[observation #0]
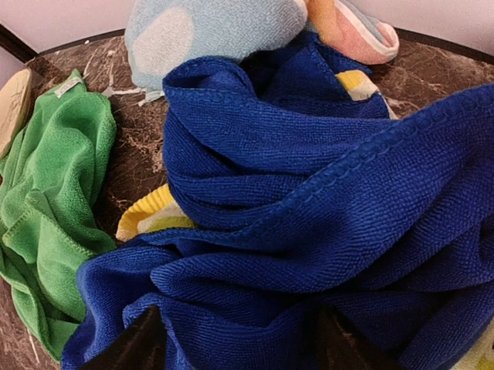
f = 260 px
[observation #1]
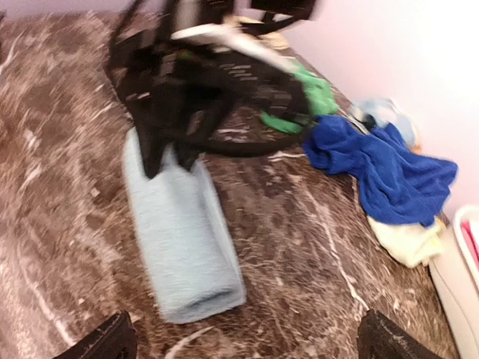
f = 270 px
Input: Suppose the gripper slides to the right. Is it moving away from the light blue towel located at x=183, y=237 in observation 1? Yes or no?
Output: yes
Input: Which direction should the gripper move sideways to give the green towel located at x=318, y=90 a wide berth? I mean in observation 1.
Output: left
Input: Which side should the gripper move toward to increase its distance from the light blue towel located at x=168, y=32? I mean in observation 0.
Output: right
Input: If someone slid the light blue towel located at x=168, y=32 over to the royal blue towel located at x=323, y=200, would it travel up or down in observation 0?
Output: down
